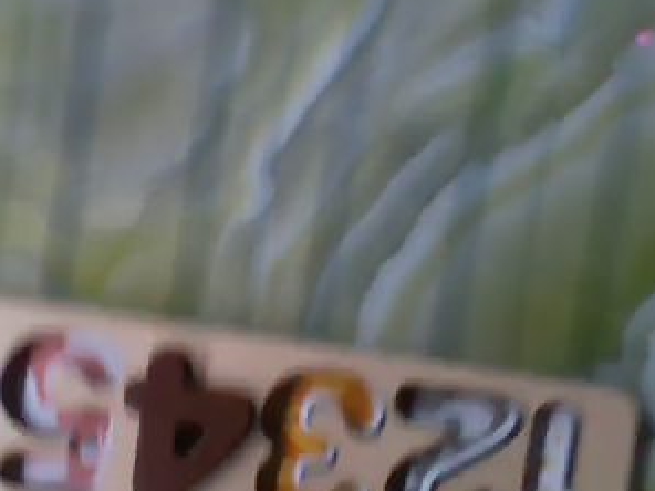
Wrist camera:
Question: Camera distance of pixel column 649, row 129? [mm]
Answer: 299 mm

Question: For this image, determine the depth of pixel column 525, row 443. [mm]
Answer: 292 mm

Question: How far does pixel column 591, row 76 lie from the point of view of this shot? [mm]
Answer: 298 mm

